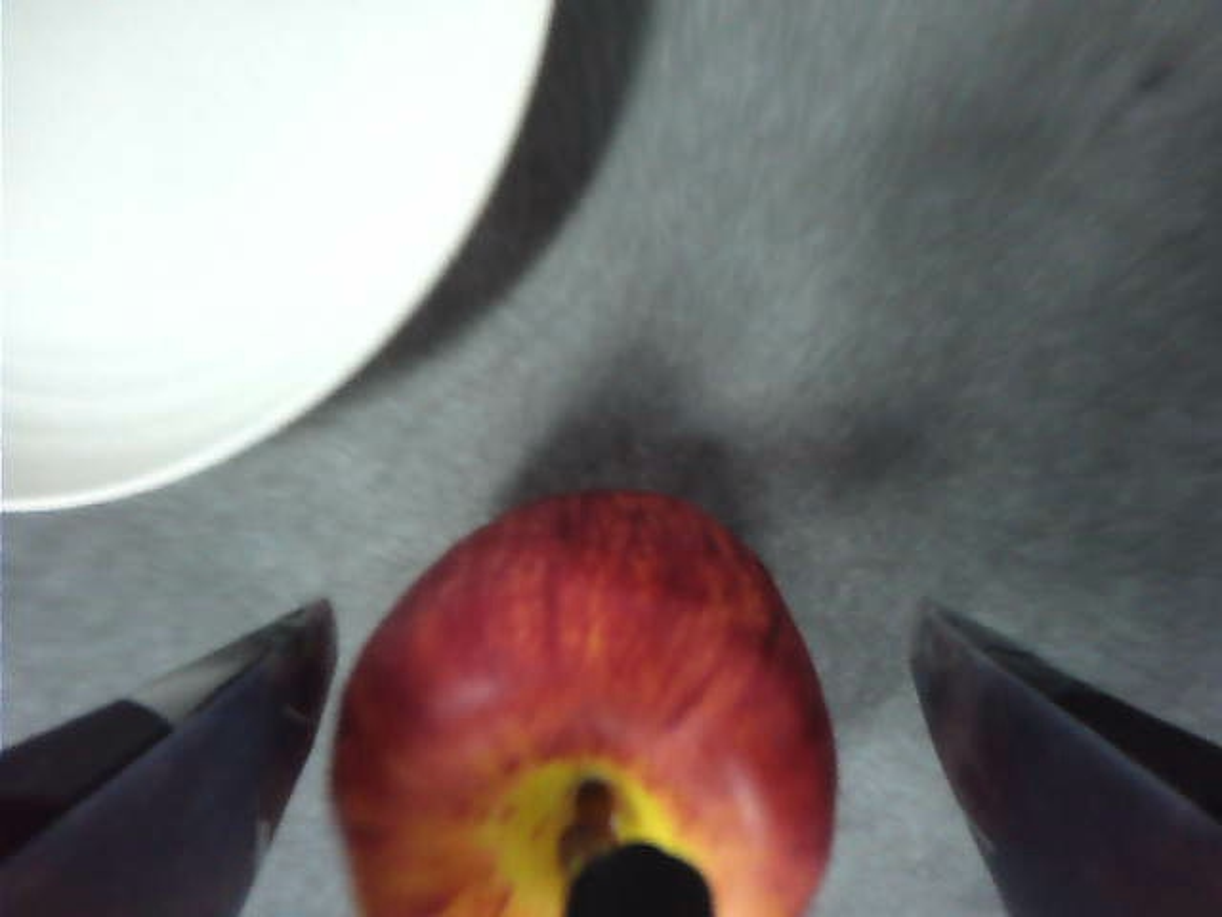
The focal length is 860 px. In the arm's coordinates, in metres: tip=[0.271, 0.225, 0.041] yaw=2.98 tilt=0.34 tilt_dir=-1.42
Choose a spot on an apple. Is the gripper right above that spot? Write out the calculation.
Apple: at (592, 682)
Where the gripper would land: (625, 621)
Gap right in the picture: about -0.001 m
Gap up in the picture: about 0.000 m
Picture right, in the arm's axes = (cos(yaw), sin(yaw)) = (cos(2.98), sin(2.98)) = (-0.987, 0.161)
Picture up, in the arm's axes = (-sin(yaw), cos(yaw)) = (-0.161, -0.987)
Move = gap right * picture right + gap up * picture up = -0.001 * (-0.987, 0.161) + 0.000 * (-0.161, -0.987) = (0.001, 0.000) m
Goal = tip + move = (0.271, 0.225) + (0.001, 0.000) = (0.272, 0.225) m
Length of the move = sqrt(0.001^2 + 0.000^2) = 0.001 m
Lined up (within 0.02 m)? 0.001 < 0.02, so yes
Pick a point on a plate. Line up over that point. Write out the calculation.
Plate: at (243, 182)
Where the gripper would land: (625, 621)
Gap right in the picture: about -0.076 m
Gap up in the picture: about 0.075 m
Picture right, in the arm's axes = (cos(yaw), sin(yaw)) = (cos(2.98), sin(2.98)) = (-0.987, 0.161)
Picture up, in the arm's axes = (-sin(yaw), cos(yaw)) = (-0.161, -0.987)
Move = gap right * picture right + gap up * picture up = -0.076 * (-0.987, 0.161) + 0.075 * (-0.161, -0.987) = (0.063, -0.086) m
Goal = tip + move = (0.271, 0.225) + (0.063, -0.086) = (0.334, 0.139) m
Length of the move = sqrt(0.063^2 + (-0.086)^2) = 0.107 m
Already lined up (within 0.02 m)? 0.107 >= 0.02, so no
